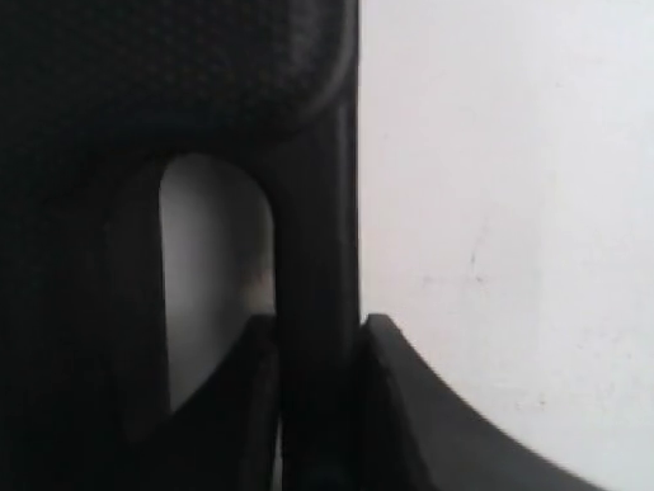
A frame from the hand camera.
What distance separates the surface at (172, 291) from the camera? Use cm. 13.5 centimeters
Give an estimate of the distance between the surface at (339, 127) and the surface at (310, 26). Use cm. 2.1 centimeters
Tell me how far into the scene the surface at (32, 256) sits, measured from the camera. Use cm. 8.0 centimeters
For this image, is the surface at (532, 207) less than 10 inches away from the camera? yep
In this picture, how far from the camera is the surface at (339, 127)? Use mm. 89 millimeters
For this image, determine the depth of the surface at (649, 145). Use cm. 12.7 centimeters
